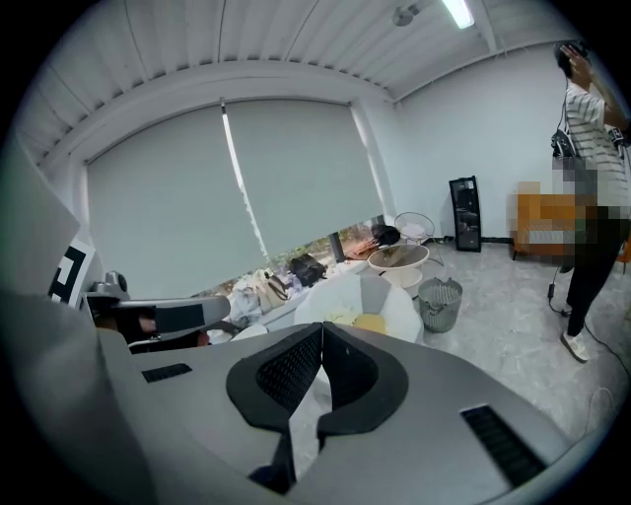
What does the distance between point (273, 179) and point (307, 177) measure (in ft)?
1.210

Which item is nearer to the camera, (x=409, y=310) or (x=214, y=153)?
(x=409, y=310)

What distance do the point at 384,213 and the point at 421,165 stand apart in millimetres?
1234

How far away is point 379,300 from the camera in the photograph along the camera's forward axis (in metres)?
1.078

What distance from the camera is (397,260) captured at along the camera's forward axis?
1.654 m

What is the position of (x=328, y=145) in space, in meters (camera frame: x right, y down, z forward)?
(0.093, -1.292, 1.603)

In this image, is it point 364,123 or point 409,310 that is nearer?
point 409,310

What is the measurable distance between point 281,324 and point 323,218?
1183 millimetres

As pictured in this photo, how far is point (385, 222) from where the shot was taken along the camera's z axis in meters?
2.147

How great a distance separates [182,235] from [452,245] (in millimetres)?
3555

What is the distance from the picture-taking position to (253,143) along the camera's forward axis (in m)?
1.220

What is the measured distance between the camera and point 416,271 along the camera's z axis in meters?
1.420

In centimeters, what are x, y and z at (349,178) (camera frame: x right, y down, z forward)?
(36.2, -92.8, 177.1)

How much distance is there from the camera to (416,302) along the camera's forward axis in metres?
1.259

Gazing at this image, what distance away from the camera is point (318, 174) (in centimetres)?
157.6

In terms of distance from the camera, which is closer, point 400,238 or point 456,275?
point 456,275

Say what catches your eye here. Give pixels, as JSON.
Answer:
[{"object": "basket", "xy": [441, 307]}]

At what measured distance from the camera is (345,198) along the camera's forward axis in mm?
1765
